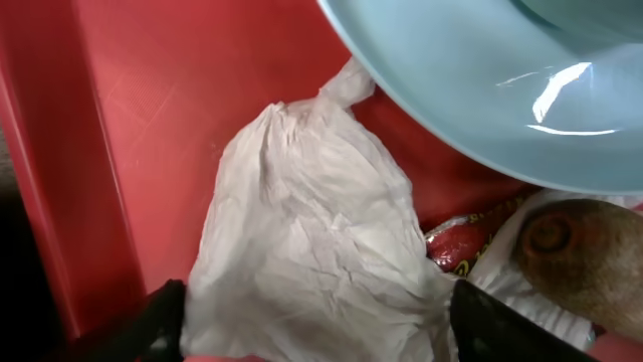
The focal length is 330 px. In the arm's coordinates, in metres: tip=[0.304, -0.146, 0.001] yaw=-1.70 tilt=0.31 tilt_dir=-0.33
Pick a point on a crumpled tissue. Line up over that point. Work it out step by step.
Crumpled tissue: at (302, 252)
Where the gripper would land: (318, 297)
Error right in the image ~ -0.004 m
Error up in the image ~ 0.016 m
Image right, in the arm's axes = (cos(yaw), sin(yaw)) = (cos(-1.70), sin(-1.70)) = (-0.129, -0.992)
Image up, in the arm's axes = (-sin(yaw), cos(yaw)) = (0.992, -0.129)
Move = error right * image right + error up * image up = -0.004 * (-0.129, -0.992) + 0.016 * (0.992, -0.129) = (0.016, 0.002) m
Target = tip + move = (0.304, -0.146) + (0.016, 0.002) = (0.320, -0.144) m
Distance to move = sqrt(0.016**2 + 0.002**2) = 0.016 m
Lined up before moving (within 0.02 m)? 0.016 < 0.02, so yes
